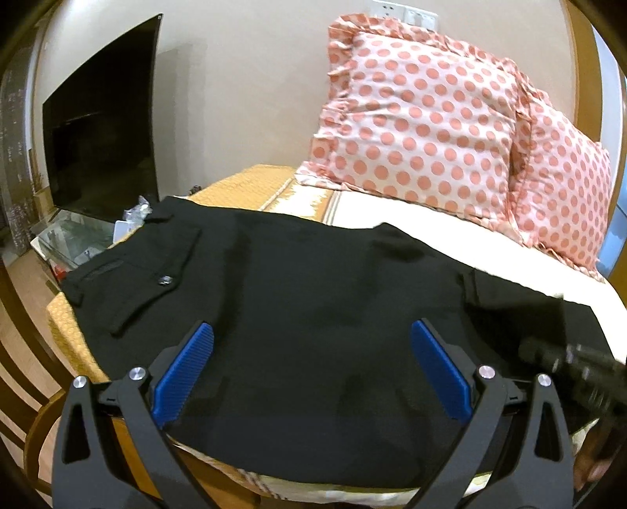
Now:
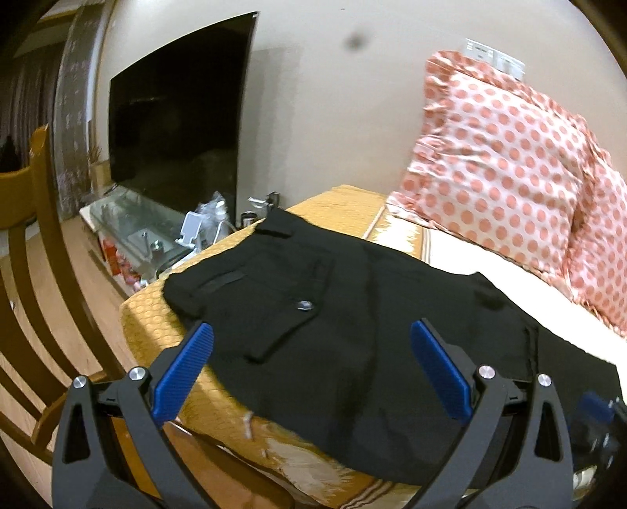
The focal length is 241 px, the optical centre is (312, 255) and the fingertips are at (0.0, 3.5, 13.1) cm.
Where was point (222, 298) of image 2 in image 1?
[100, 284]
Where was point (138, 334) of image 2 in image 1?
[62, 337]
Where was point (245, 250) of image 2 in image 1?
[131, 240]
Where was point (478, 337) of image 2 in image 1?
[382, 293]
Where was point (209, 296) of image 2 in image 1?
[89, 284]
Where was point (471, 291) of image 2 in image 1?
[368, 242]
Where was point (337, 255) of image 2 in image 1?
[209, 228]
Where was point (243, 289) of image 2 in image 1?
[119, 274]
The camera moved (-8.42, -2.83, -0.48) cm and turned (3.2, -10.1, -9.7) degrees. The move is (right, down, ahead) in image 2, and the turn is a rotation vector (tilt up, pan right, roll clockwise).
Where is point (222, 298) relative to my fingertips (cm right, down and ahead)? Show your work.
Match in image 1: (100, 284)
Lens distortion: too large to triangulate
Estimated depth ≈ 17.7 cm
Right of the camera ≈ -7.1 cm
Down from the camera ≈ 3.3 cm
From the fingertips = (right, down, depth) - fingertips = (-7.1, 3.3, 17.7) - (0.0, 3.5, 13.1) = (-7.1, -0.2, 4.6) cm
Would closing now pinch that exact spot? no
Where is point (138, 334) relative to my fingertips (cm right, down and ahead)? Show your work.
Match in image 1: (62, 337)
Lens distortion: too large to triangulate
Estimated depth ≈ 18.2 cm
Right of the camera ≈ -17.3 cm
Down from the camera ≈ 7.8 cm
From the fingertips = (right, down, depth) - fingertips = (-17.3, 7.8, 18.2) - (0.0, 3.5, 13.1) = (-17.3, 4.3, 5.1) cm
Would closing now pinch that exact spot? no
